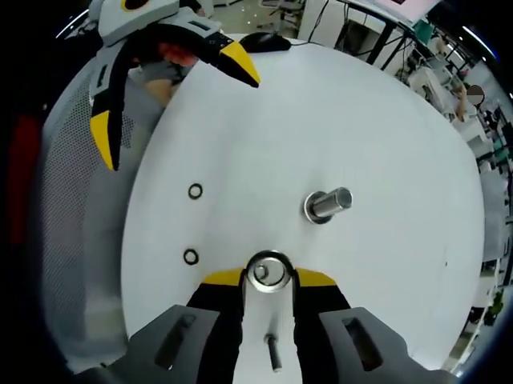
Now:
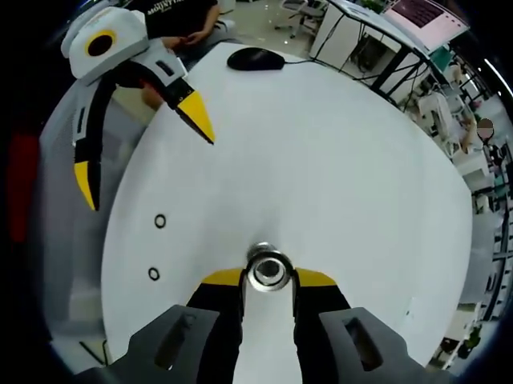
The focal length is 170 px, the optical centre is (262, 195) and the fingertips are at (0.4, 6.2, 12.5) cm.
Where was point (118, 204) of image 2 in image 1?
[138, 187]
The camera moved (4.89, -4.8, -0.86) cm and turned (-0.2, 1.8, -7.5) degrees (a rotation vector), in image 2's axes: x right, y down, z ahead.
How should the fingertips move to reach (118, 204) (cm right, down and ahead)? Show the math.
In image 1: (138, 187)
Lens distortion: too large to triangulate
Estimated depth ≈ 19.2 cm
Right of the camera ≈ -22.2 cm
Down from the camera ≈ 1.3 cm
Offset = (right, down, depth) - fingertips = (-22.2, 1.3, 19.2) - (0.4, 6.2, 12.5) = (-22.6, -4.9, 6.7) cm
If I closed now, would that point be between the fingertips? no
